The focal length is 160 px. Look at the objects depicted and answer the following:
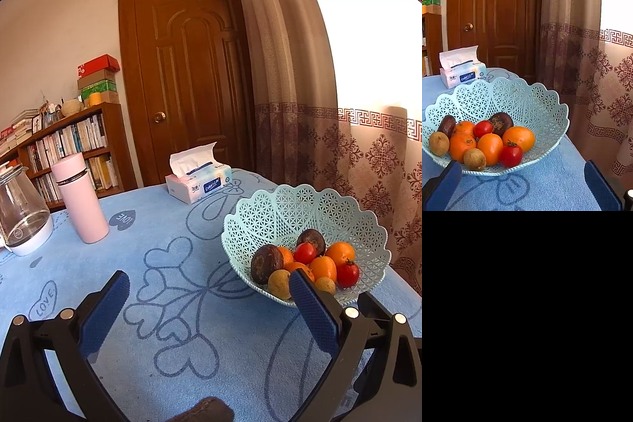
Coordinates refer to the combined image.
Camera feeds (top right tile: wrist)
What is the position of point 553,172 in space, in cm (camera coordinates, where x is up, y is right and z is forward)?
(-8.5, 3.4, 18.6)

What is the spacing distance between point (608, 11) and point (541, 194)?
661 mm

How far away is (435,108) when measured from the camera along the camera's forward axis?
22.3 centimetres

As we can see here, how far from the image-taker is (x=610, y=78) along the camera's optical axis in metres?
0.521

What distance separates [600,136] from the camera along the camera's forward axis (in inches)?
24.58

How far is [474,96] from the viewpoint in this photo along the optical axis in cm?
28.8

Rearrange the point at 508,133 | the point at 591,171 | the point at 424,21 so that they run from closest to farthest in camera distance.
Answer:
the point at 591,171
the point at 508,133
the point at 424,21

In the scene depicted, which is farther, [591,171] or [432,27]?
[432,27]

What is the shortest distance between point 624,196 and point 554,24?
3.002 feet

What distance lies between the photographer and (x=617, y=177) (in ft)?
1.414

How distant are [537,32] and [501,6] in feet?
1.236

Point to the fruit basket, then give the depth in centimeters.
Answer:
(528,104), 28.5 centimeters

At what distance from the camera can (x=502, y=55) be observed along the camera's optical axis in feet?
4.097

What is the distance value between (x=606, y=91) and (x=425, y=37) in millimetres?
1263

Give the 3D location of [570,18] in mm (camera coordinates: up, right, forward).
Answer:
(484, 241, 747)

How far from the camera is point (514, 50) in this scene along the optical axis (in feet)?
4.064

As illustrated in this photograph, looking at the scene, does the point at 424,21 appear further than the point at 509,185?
Yes

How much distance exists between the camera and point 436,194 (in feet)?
0.202
